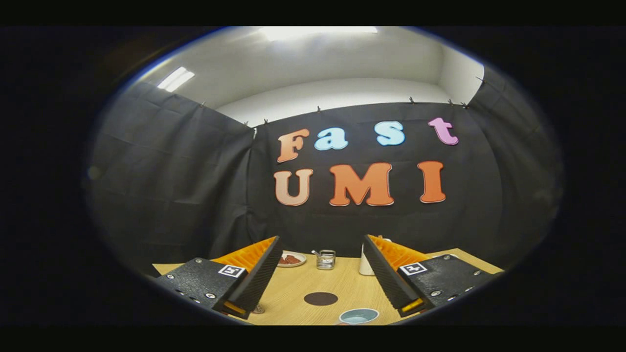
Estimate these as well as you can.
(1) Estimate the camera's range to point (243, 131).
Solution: It's roughly 1462 mm from the lens.
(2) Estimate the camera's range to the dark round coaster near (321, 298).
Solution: It's roughly 413 mm from the lens.
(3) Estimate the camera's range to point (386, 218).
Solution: It's roughly 884 mm from the lens.
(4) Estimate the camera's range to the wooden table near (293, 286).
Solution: It's roughly 517 mm from the lens.
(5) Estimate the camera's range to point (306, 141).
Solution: It's roughly 1240 mm from the lens.
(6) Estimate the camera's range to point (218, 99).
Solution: It's roughly 1792 mm from the lens.
